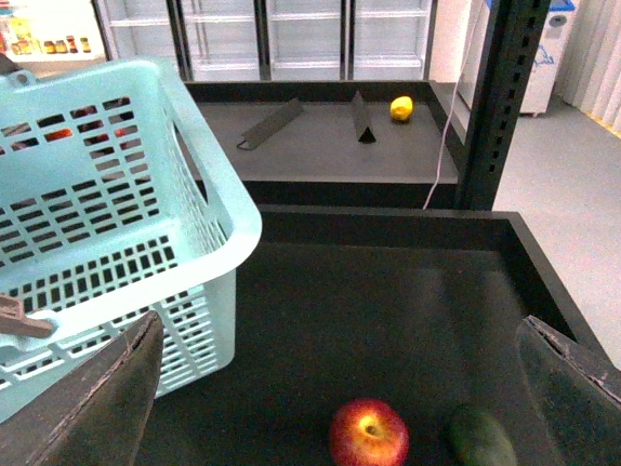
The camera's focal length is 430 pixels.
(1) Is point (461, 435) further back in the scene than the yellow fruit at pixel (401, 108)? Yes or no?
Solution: No
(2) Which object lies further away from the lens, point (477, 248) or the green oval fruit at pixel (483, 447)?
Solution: point (477, 248)
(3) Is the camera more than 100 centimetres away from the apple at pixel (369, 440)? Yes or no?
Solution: No
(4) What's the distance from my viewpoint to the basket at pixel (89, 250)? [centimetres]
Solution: 48.1
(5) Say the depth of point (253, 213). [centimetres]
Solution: 26.6
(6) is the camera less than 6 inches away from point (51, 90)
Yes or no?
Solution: No
